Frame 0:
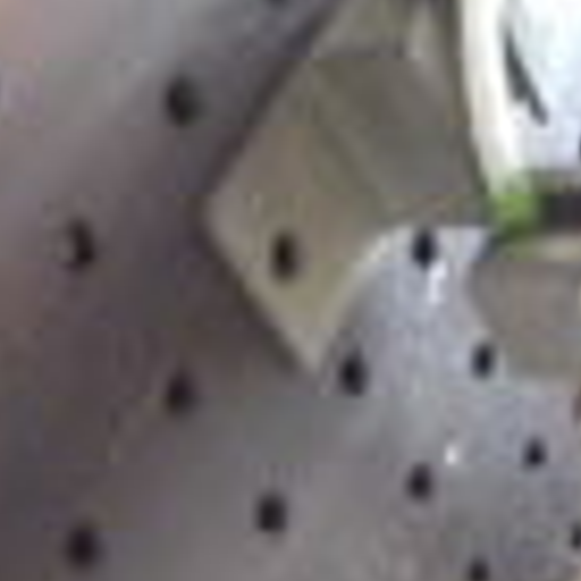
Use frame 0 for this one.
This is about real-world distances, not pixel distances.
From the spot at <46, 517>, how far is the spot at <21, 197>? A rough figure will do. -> Roughly 4 centimeters.
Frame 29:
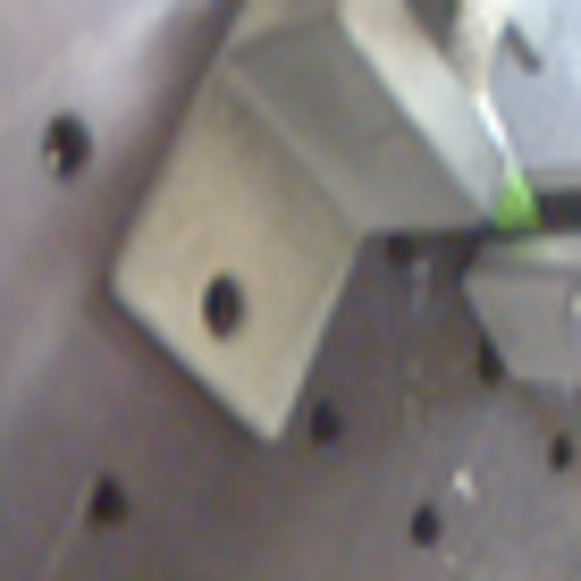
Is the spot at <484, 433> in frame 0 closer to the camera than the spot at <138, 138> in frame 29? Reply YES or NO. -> NO.
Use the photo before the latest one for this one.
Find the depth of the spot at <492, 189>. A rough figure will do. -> Roughly 13 centimeters.
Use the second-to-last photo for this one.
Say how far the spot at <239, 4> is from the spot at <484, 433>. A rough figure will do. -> Roughly 8 centimeters.
